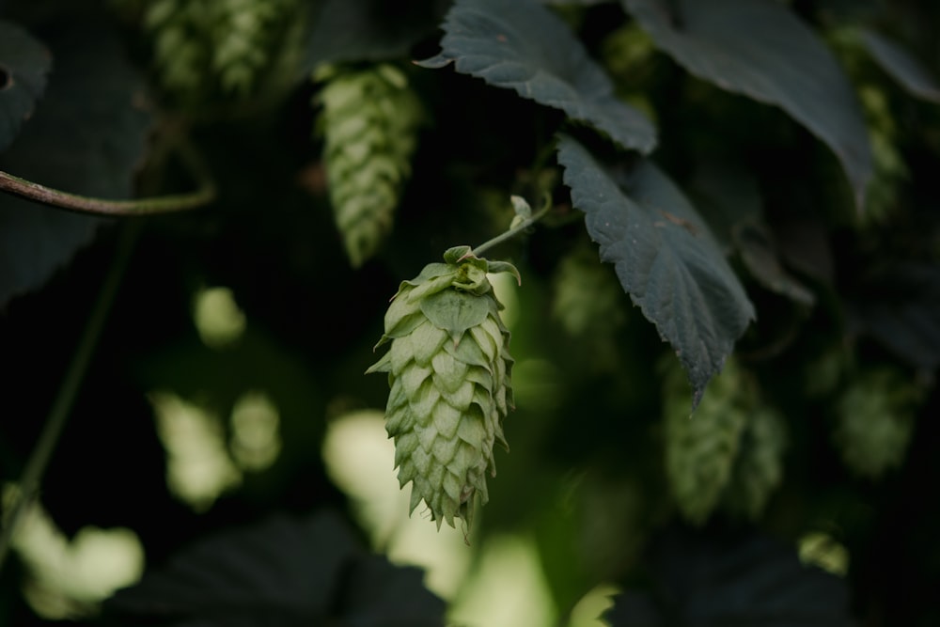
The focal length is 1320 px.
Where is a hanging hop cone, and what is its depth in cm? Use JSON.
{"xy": [448, 382], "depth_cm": 21.7}
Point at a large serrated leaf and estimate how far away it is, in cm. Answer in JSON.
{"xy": [662, 258], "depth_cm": 23.8}
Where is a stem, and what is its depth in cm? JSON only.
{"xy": [511, 231], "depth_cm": 23.1}
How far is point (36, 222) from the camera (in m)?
0.276
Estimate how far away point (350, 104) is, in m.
0.275
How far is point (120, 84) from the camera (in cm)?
30.7
